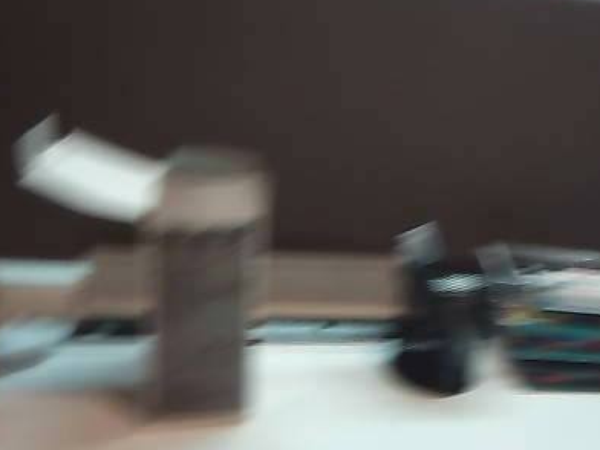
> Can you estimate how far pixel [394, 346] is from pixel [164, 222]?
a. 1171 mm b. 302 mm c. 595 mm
b
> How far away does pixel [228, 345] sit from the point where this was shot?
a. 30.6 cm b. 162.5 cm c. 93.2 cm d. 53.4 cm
d
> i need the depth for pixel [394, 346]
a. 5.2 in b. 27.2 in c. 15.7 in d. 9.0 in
b
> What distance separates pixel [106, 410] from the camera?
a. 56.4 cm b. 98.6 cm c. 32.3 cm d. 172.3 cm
a
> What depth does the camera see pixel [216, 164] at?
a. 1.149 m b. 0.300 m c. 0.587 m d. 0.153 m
c
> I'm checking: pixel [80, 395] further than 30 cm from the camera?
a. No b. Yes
b
